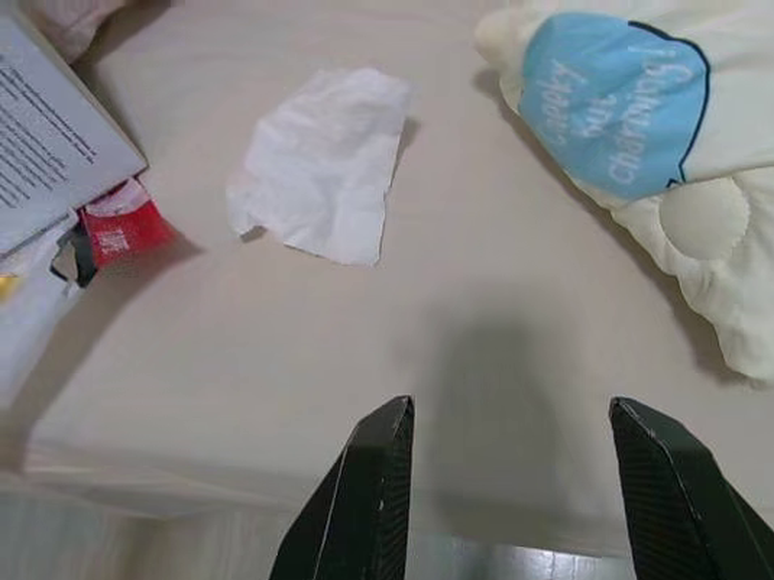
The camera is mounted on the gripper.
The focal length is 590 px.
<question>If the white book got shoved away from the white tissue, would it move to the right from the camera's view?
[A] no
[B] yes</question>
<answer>A</answer>
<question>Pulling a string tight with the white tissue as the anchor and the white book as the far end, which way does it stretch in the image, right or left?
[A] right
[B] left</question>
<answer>B</answer>
